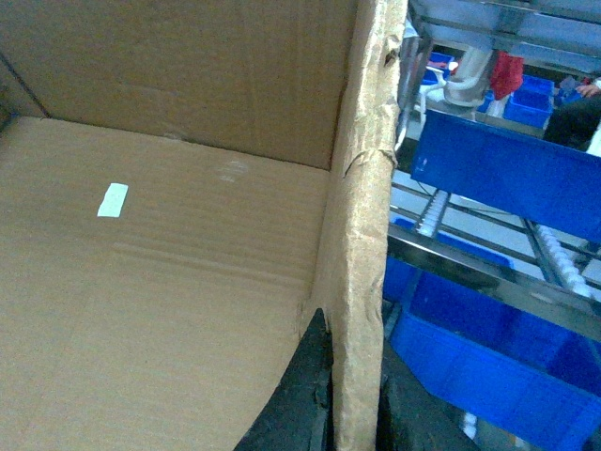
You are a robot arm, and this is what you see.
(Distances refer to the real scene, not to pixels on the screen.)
Between point column 243, row 313 and point column 122, row 221, the distance is 0.120 m.
From the lens, point column 138, row 311 is about 0.255 m away.
Point column 243, row 313 sits deeper in the scene than point column 368, row 408, by 0.191 m.
From the camera's viewpoint, the farther of point column 311, row 352 and point column 122, row 221 is point column 122, row 221.
Point column 346, row 22 lies at roughly 0.203 m from the camera.
The depth at point column 198, row 434 is 0.222 m.
The 3D distance between point column 311, row 352 and point column 138, row 311 comes to 0.214 m.
